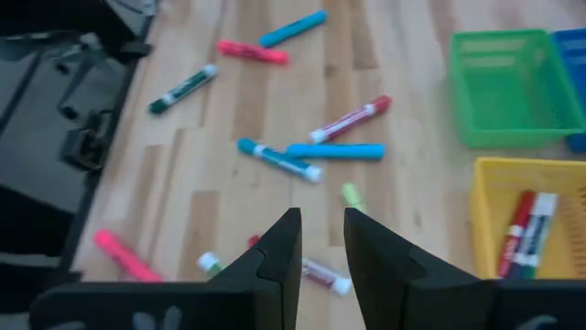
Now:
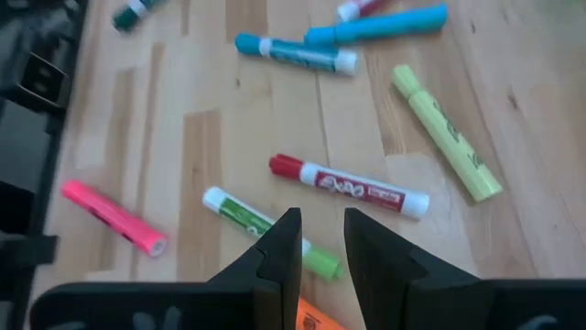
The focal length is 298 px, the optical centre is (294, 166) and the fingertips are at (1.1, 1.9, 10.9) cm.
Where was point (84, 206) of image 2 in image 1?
[109, 253]
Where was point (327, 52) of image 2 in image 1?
[301, 165]
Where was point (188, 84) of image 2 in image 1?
[198, 167]
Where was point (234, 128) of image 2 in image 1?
[228, 208]
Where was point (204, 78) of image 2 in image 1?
[211, 165]
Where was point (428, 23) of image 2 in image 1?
[371, 156]
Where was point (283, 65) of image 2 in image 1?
[270, 166]
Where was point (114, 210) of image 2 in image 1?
[131, 259]
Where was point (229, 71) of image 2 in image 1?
[230, 162]
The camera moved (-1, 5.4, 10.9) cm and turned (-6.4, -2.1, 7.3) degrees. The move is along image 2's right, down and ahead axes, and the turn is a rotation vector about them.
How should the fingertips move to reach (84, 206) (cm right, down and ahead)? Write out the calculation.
Match in image 1: (109, 253)
Lens distortion: small
Corrected for the turn = (109, 253) rotated by (6.4, 2.1, -7.3) degrees = (139, 237)
Disparity in x = 139 - 84 = 55 px
Pixels from centre = 139 - 294 = -155 px
Depth = (focal length × move right - pixels from centre × move ahead) / disparity = (298 × (-1) - (-155) × 10.9) / 55 = (-298 - (-1689.5)) / 55 = 1391.5 / 55 = 25.3 cm
Right of the camera ≈ -18.1 cm
Down from the camera ≈ 3.5 cm
From the fingertips = (right, down, depth) - fingertips = (-18.1, 3.5, 25.3) - (1.1, 1.9, 10.9) = (-19.2, 1.6, 14.4) cm
Is that point where the fingertips would close? no
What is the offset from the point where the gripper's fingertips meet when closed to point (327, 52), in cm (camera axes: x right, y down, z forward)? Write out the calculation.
Match in image 1: (301, 165)
Lens distortion: small
Corrected for the turn = (301, 165) rotated by (6.4, 2.1, -7.3) degrees = (310, 130)
Disparity in y = 130 - 52 = 78 px
Pixels from centre = 130 - 166 = -36 px
Depth = (focal length × move down - pixels from centre × move ahead) / disparity = (298 × 5.4 - (-36) × 10.9) / 78 = (1609.2 - (-392.4)) / 78 = 2001.6 / 78 = 25.7 cm
Right of the camera = (x - centre x) × depth / focal length = (327 - 294) × 25.7 / 298 = 2.8 cm
Down from the camera = (y - centre y) × depth / focal length = (52 - 166) × 25.7 / 298 = -9.8 cm
From the fingertips = (right, down, depth) - fingertips = (2.8, -9.8, 25.7) - (1.1, 1.9, 10.9) = (1.7, -11.7, 14.8) cm
Is that point where the fingertips would close? no
